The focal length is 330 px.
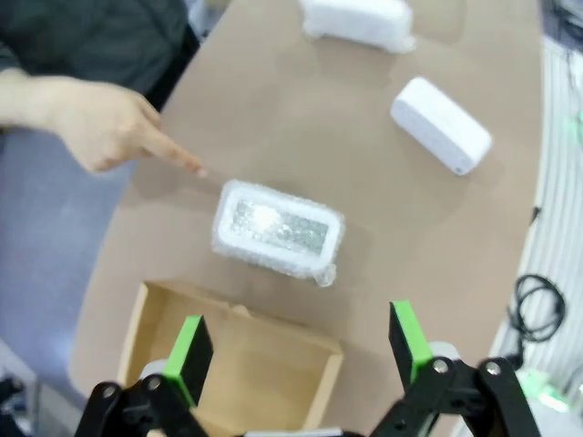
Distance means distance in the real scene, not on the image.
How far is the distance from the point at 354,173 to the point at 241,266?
19.7 cm

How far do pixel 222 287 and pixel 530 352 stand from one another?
59.5 cm

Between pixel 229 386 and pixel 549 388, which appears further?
pixel 549 388

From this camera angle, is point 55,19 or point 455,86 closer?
point 55,19

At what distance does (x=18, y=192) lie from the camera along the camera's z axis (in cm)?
148.5

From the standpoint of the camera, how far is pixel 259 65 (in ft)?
1.574

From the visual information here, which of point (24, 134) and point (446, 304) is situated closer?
point (446, 304)

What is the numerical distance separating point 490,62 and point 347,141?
1.028 feet

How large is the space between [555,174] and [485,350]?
43.7 cm

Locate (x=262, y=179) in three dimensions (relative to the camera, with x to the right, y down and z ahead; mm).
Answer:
(-44, -60, 451)

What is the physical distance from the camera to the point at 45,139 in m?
1.516

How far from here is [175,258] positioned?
17.48 inches

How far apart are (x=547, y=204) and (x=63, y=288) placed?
1925mm

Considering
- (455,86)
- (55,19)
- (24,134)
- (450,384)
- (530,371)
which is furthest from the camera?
(24,134)

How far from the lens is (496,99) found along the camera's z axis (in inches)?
17.57

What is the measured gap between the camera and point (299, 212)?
38.0 centimetres

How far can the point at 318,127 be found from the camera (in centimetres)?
45.7

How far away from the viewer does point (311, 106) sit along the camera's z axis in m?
0.462

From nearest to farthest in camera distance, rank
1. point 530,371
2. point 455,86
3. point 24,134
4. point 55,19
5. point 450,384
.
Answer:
point 450,384 → point 55,19 → point 455,86 → point 530,371 → point 24,134

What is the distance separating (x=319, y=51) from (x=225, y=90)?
16.1 cm

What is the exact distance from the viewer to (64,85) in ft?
0.794

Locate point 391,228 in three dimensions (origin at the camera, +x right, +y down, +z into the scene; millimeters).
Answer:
(129, 7, 430)

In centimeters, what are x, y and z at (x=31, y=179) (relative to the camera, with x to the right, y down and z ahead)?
(-153.6, -25.5, 148.6)
